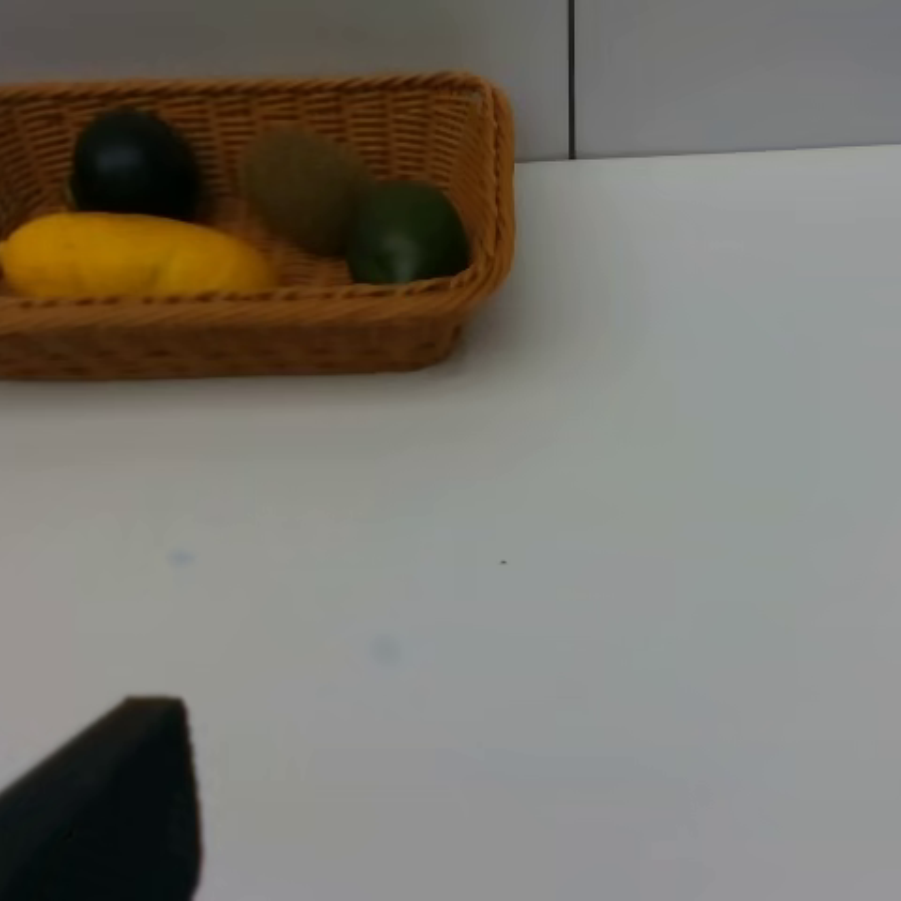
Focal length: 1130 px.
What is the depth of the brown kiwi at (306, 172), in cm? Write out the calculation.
True size ≈ 5.2 cm
Edges: (280, 235), (322, 138)
Apparent size = √((322 - 280)² + (235 - 138)²) = 106 px
Depth = focal length × true size / apparent size = 1130 × 5.2 / 106 = 55.4 cm
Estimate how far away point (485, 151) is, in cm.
53.9
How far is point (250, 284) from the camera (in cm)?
50.5
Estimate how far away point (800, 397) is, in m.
0.50
